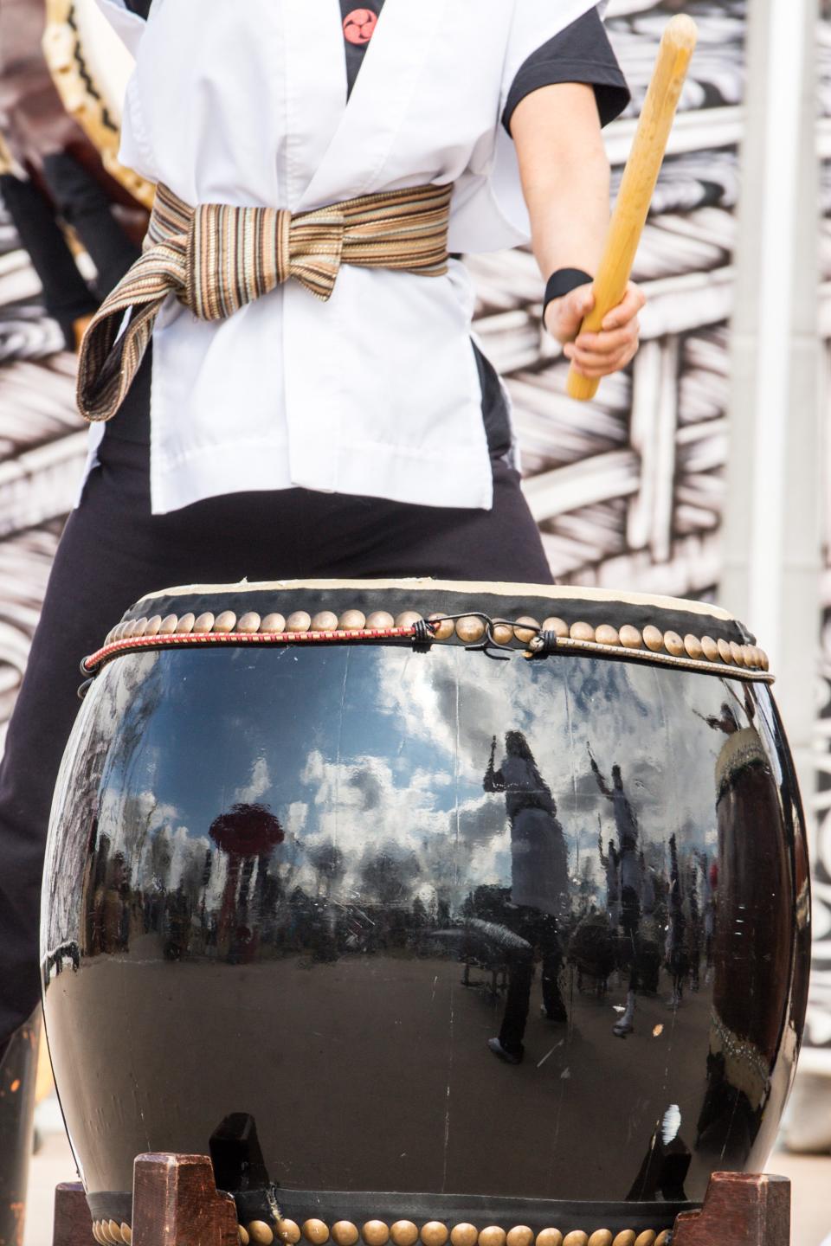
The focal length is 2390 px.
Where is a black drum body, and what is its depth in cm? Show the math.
Position in the image: (428, 906)
Edges: (48, 894), (802, 919)
Span in the image = √((802 − 48)² + (919 − 894)²) = 754 px
Physical span ≈ 60.0 cm
Depth = focal length × physical span ÷ span in the image = 2390 × 60.0 ÷ 754 = 190.2 cm
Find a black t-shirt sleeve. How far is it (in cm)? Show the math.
Position in the image: (575, 67)
Edges: (511, 85), (617, 59)
Span in the image = √((617 − 511)² + (85 − 59)²) = 109 px
Physical span ≈ 10.8 cm
Depth = focal length × physical span ÷ span in the image = 2390 × 10.8 ÷ 109 = 236.8 cm
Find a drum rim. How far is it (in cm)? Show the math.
Position in the image: (451, 586)
Edges: (147, 596), (735, 620)
Span in the image = √((735 − 147)² + (620 − 596)²) = 588 px
Physical span ≈ 48.5 cm
Depth = focal length × physical span ÷ span in the image = 2390 × 48.5 ÷ 588 = 197.1 cm
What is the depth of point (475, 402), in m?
2.40
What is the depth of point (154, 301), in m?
2.33
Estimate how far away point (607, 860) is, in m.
1.88
